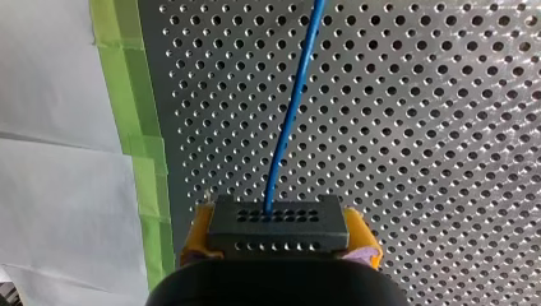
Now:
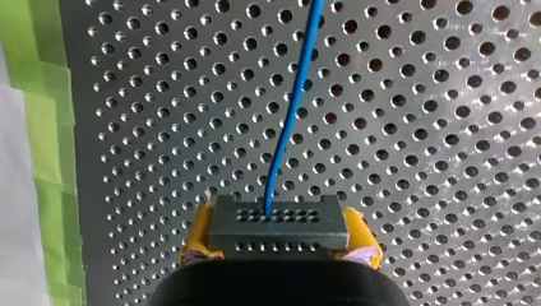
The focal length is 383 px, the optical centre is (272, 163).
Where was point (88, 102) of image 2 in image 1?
[177, 158]
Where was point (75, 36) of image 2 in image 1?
[167, 117]
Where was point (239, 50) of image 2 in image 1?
[275, 112]
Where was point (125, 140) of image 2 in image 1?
[203, 180]
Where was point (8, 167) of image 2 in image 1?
[120, 209]
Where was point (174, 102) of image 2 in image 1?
[235, 151]
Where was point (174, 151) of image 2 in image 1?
[237, 183]
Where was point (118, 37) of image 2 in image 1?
[194, 114]
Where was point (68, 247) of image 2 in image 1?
[165, 263]
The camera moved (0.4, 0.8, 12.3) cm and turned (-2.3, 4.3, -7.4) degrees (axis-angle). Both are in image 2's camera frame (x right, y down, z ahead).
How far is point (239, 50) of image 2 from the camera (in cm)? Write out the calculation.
In image 1: (275, 112)
Lens distortion: small
Corrected for the turn = (275, 112) rotated by (2.3, -4.3, 7.4) degrees = (254, 95)
Shift in y = 95 - 50 = 45 px
Pixels from centre = 95 - 163 = -68 px
Depth = (focal length * move down - pixels from centre * move ahead) / shift = (383 * 0.8 - (-68) * 12.3) / 45 = (306.4 - (-836.4)) / 45 = 1142.8 / 45 = 25.4 cm
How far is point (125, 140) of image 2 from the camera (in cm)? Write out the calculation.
In image 1: (203, 180)
Lens distortion: small
Corrected for the turn = (203, 180) rotated by (2.3, -4.3, 7.4) degrees = (172, 154)
Shift in x = 172 - 125 = 47 px
Pixels from centre = 172 - 272 = -100 px
Depth = (focal length * move right - pixels from centre * move ahead) / shift = (383 * 0.4 - (-100) * 12.3) / 47 = (153.2 - (-1230)) / 47 = 1383.2 / 47 = 29.4 cm
